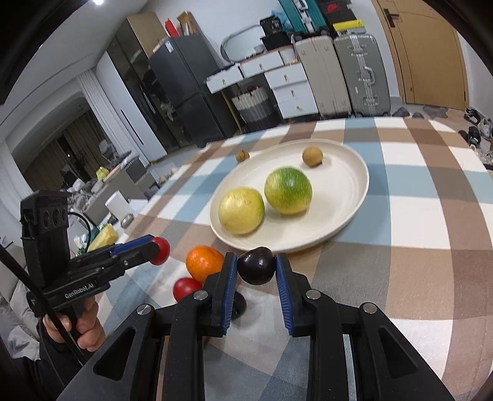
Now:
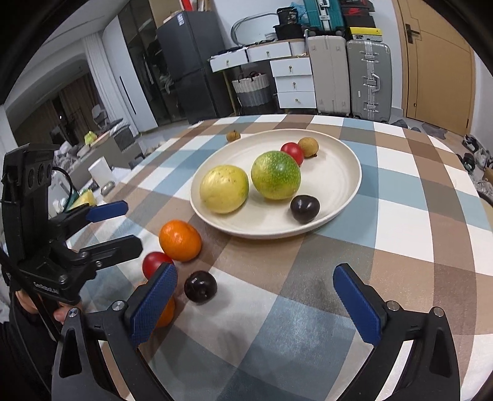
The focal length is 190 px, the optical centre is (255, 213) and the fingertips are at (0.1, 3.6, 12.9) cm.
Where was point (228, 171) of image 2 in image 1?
[242, 193]
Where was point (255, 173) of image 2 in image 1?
[268, 191]
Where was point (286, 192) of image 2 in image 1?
[300, 206]
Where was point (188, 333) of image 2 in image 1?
[223, 349]
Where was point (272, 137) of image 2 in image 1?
[279, 152]
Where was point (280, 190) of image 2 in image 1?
[294, 204]
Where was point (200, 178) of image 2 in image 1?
[217, 203]
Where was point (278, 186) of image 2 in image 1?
[291, 201]
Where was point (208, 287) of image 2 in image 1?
[238, 304]
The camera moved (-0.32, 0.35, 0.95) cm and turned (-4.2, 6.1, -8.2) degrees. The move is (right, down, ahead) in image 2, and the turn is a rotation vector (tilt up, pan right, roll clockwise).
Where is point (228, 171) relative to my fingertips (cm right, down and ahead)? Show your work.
Same point in image 1: (242, 193)
Lens distortion: small
With the camera's turn undone = (242, 193) rotated by (4.2, -6.1, 8.2) degrees = (225, 175)
Parallax in y = 175 - 171 = 4 px, too small to triangulate
Estimated depth: about 17.5 cm
Right of the camera: about -2.6 cm
Down from the camera: about -4.0 cm
Offset = (right, down, depth) - fingertips = (-2.6, -4.0, 17.5) - (0.1, 3.6, 12.9) = (-2.7, -7.6, 4.6) cm
Between the fingers? no
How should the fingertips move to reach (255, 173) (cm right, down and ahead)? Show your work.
Same point in image 1: (268, 191)
Lens distortion: small
With the camera's turn undone = (268, 191) rotated by (4.2, -6.1, 8.2) degrees = (252, 178)
Parallax in y = 178 - 173 = 5 px, too small to triangulate
Estimated depth: about 17.5 cm
Right of the camera = (x - centre x) * depth / focal length = (255 - 255) * 17.5 / 190 = 0.0 cm
Down from the camera = (y - centre y) * depth / focal length = (173 - 213) * 17.5 / 190 = -3.7 cm
Offset = (right, down, depth) - fingertips = (0.0, -3.7, 17.5) - (0.1, 3.6, 12.9) = (-0.1, -7.3, 4.6) cm
Between the fingers? no
